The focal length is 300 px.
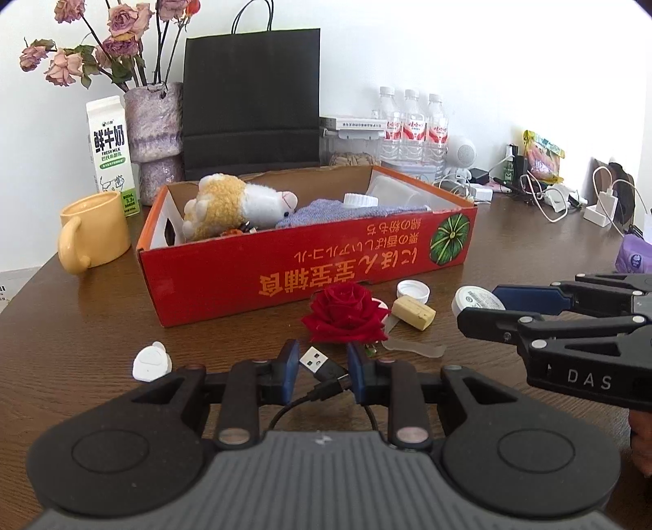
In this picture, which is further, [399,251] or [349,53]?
[349,53]

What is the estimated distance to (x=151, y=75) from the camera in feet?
1.507

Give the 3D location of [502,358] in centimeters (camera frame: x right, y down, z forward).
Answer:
(13.7, 6.6, 19.8)

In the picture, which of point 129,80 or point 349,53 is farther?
point 349,53

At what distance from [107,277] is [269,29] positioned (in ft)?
1.737

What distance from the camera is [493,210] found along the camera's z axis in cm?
53.7

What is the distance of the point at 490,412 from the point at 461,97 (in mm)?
796

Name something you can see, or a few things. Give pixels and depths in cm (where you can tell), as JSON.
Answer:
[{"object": "plush toy", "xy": [236, 204], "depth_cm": 29.8}, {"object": "yellow eraser-like block", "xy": [414, 312], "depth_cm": 22.8}, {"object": "small white case", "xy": [151, 361], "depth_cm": 17.4}, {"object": "purple cloth", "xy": [345, 213]}, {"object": "white bottle cap", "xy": [414, 290], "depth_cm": 26.4}, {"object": "red cardboard box", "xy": [309, 269], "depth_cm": 24.7}]

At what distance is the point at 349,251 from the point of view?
10.03 inches

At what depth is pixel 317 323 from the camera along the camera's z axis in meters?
0.203

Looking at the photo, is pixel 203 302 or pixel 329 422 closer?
pixel 329 422

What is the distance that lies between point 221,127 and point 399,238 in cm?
40.7

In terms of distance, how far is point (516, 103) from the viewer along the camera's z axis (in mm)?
642

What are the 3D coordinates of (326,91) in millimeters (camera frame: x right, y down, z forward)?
(5, -391, 577)

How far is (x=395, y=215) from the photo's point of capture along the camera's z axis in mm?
254

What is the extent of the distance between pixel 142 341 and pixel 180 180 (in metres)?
0.432

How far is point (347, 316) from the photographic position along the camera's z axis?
20.1 cm

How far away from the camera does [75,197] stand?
0.559 meters
